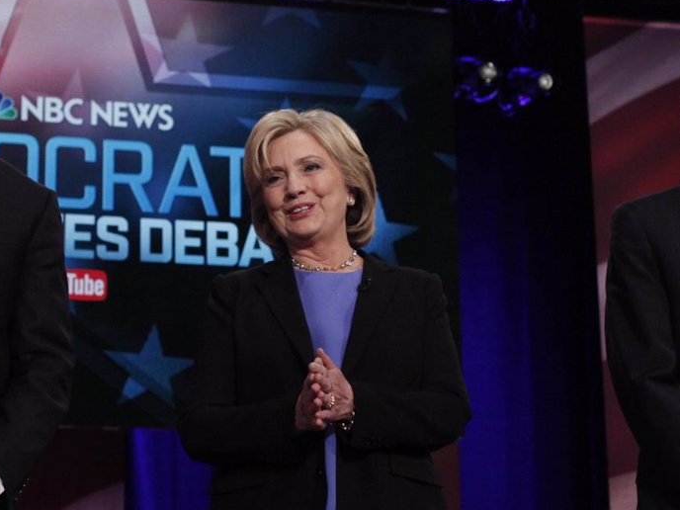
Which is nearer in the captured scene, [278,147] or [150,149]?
[278,147]

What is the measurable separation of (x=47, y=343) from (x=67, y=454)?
4504 mm

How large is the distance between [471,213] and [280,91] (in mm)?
2053

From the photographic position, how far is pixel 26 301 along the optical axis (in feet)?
8.48

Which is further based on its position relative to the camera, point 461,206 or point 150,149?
point 461,206

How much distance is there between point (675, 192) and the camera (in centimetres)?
301

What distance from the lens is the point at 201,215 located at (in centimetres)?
607

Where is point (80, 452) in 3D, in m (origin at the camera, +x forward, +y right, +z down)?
(6.96, -1.25, 0.95)

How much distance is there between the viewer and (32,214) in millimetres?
2654

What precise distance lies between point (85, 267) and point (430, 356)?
3.34m

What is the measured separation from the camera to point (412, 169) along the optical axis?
249 inches

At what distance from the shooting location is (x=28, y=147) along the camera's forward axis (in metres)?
5.91

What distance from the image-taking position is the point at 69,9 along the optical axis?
6.08 m

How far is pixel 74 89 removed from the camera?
602 centimetres

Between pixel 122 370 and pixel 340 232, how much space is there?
314 cm

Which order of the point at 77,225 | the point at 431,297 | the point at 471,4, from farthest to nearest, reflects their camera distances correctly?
the point at 471,4 > the point at 77,225 > the point at 431,297

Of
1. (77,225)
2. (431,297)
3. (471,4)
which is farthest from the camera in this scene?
(471,4)

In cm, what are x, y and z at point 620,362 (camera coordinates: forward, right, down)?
(287, 55, 21)

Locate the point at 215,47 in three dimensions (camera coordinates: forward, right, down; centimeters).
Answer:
(620, -53, -89)

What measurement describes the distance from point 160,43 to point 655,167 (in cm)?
282

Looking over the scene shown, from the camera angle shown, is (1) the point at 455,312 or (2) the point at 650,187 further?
(2) the point at 650,187

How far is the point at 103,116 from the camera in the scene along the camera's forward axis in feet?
19.8

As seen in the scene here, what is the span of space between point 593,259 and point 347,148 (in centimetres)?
499
